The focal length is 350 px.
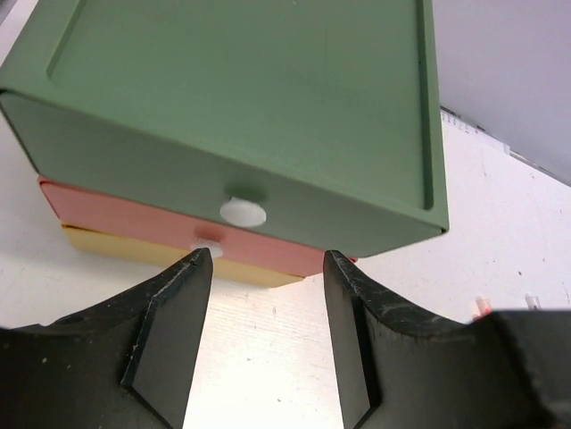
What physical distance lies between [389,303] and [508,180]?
0.624 m

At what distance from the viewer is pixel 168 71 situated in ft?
0.427

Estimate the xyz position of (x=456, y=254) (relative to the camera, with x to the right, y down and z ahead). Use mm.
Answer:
(244, 50, 479)

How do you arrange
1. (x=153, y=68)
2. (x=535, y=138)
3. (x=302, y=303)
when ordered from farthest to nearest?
(x=535, y=138) > (x=302, y=303) > (x=153, y=68)

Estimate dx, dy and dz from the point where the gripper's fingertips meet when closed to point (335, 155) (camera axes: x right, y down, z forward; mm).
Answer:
(30, -44, 2)

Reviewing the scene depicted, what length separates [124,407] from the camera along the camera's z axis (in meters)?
0.072

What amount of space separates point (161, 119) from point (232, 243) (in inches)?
4.48

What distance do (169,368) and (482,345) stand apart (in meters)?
0.083

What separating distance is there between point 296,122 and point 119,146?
7.0 centimetres

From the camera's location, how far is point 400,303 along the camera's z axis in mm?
87

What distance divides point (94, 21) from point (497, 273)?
557mm

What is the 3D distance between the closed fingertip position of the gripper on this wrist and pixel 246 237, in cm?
6.1

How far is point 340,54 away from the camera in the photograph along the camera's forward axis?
0.173m

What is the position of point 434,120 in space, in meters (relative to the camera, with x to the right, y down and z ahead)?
(0.082, -0.051, 0.182)

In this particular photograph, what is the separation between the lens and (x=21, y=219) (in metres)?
0.286

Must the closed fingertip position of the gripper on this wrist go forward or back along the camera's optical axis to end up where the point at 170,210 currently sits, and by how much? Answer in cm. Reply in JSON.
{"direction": "forward", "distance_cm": 3.3}

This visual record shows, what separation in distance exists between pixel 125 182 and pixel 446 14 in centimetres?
47.8

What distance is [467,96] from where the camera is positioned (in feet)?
1.862

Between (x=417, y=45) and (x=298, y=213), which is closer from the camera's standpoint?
(x=298, y=213)

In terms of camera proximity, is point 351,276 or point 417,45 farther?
point 417,45

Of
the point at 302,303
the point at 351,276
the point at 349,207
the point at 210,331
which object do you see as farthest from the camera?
the point at 302,303

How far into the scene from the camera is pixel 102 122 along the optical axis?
11.6 cm

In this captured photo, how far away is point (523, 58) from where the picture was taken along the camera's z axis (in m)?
0.486

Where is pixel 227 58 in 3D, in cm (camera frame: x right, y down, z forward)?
(-2.1, -6.6, 14.4)

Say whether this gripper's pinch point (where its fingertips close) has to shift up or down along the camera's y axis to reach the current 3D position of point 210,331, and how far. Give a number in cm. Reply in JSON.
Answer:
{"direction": "down", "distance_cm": 8.6}

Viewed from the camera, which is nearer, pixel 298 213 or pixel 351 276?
pixel 351 276

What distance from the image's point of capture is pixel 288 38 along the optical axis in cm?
16.2
